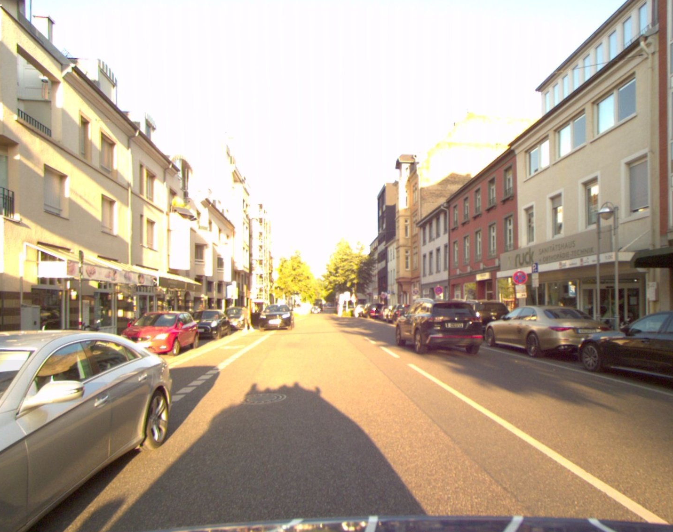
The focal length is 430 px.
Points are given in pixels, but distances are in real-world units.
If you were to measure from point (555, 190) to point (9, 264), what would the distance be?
20.6 m

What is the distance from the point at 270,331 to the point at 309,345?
10801 millimetres

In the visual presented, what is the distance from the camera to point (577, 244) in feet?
49.1

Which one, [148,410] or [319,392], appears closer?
[148,410]

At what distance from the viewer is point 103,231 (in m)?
20.7

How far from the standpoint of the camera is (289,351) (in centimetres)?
1448

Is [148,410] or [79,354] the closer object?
[79,354]

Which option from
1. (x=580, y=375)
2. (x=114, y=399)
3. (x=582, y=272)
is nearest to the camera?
(x=114, y=399)

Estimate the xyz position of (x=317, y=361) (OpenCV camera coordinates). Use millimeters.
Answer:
(-487, 2694, 11938)

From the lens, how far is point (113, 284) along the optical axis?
17.8 meters

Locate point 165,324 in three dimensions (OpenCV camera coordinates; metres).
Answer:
(-5.59, 1.99, 14.74)

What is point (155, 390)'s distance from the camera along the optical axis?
16.4 ft

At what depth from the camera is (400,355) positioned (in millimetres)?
12788

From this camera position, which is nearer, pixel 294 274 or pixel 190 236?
pixel 190 236

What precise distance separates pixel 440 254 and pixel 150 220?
22.4 m

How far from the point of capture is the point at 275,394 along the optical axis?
25.7 ft

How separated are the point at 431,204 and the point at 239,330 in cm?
2452

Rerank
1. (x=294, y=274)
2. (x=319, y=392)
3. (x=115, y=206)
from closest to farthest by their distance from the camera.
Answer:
(x=319, y=392), (x=115, y=206), (x=294, y=274)

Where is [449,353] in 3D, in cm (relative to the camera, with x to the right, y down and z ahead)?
(372, 284, 1346)

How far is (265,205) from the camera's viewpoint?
66316 mm

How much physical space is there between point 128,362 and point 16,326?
1222 cm

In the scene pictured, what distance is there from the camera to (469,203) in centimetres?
2988

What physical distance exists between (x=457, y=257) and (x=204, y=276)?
68.2ft
